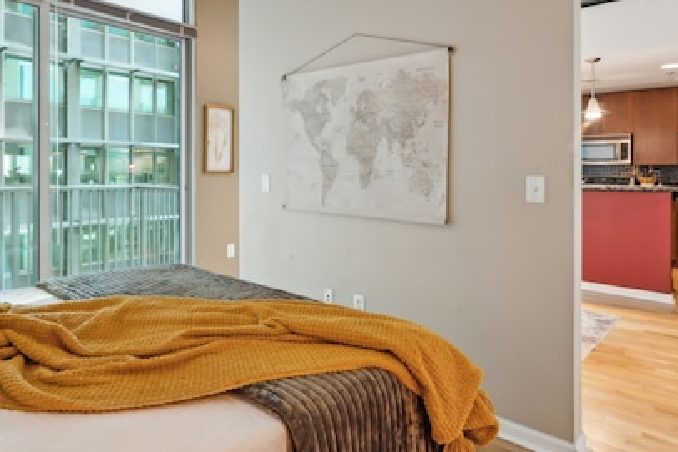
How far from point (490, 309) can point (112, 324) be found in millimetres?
1676

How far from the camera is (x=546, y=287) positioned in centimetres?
223

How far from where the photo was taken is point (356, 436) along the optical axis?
4.05ft

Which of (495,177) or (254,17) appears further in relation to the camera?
(254,17)

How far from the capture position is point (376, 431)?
128 cm

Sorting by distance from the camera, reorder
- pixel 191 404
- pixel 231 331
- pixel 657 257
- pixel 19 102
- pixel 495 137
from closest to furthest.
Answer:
pixel 191 404
pixel 231 331
pixel 495 137
pixel 19 102
pixel 657 257

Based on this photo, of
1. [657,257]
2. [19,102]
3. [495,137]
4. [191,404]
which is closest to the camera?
[191,404]

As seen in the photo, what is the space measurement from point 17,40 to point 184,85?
4.46ft

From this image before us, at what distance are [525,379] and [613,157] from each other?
5.44m

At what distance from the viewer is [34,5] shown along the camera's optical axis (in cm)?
321

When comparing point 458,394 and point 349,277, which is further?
point 349,277

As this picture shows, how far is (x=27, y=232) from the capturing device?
344cm

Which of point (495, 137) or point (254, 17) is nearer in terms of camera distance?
point (495, 137)

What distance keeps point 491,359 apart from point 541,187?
2.77 ft

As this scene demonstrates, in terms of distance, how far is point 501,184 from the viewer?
2.31 m

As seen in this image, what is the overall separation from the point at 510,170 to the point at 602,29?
3316mm

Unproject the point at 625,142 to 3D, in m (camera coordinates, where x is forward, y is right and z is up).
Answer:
(6.61, 3.78, 1.13)

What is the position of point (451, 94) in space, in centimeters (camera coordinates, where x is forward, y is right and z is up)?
(242, 56, 66)

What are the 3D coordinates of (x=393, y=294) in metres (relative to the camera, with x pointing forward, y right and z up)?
(2.80, 0.30, -0.37)

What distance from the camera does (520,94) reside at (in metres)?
2.20

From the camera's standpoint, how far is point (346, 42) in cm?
284

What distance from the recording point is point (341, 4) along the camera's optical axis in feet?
9.28

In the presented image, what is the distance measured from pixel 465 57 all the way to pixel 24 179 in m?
3.09
